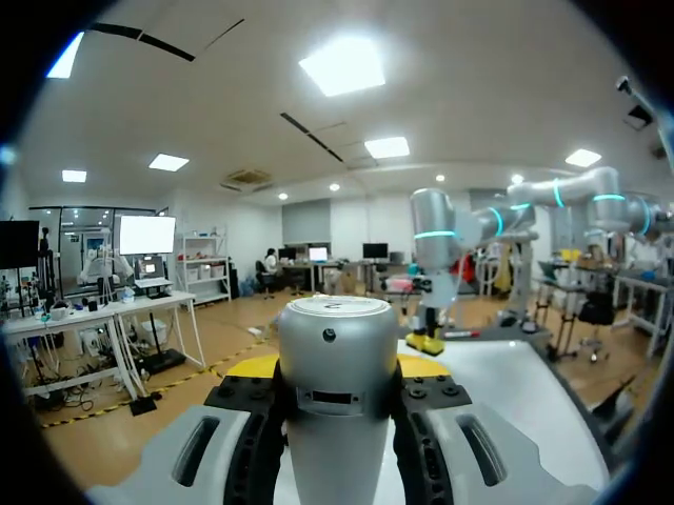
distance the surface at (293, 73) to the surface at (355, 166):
254.1 cm
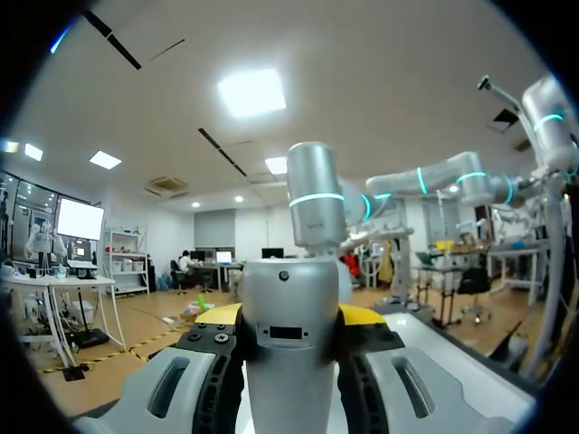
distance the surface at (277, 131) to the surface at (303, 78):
98.6 cm
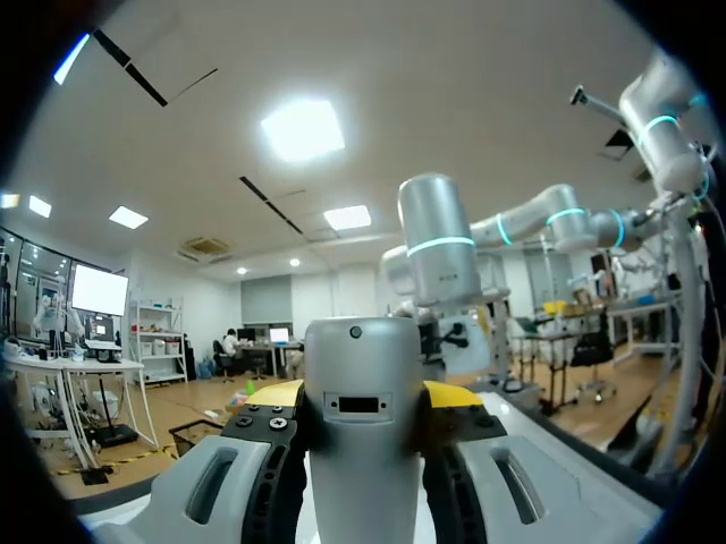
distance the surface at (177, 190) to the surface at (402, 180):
274.3 cm
